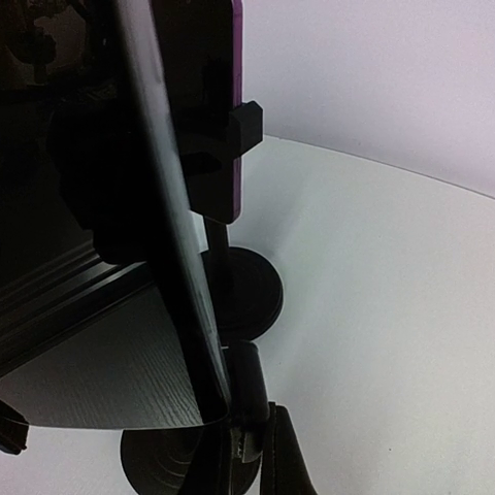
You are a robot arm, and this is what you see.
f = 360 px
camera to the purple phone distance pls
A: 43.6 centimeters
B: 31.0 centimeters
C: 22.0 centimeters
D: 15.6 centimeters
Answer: D
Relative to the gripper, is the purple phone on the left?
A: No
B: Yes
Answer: B
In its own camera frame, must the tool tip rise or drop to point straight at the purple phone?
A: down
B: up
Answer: B
